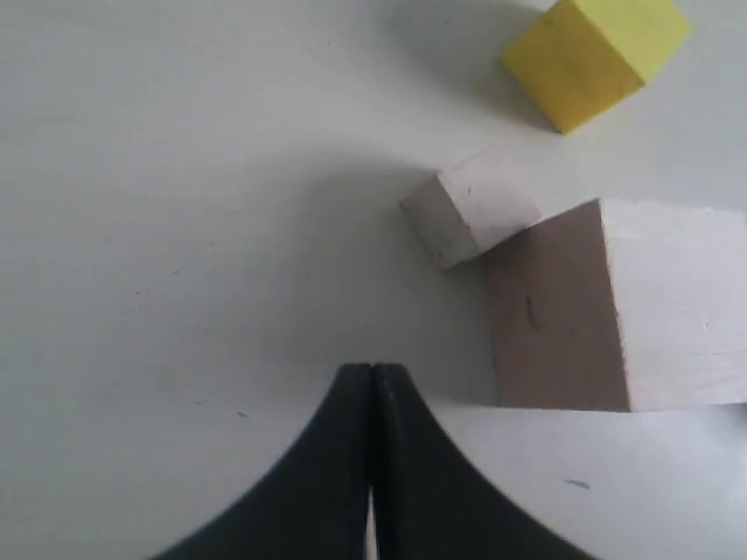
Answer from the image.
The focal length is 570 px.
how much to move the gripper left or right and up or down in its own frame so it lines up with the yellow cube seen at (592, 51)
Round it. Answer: Move the gripper 11 centimeters to the right and 7 centimeters up.
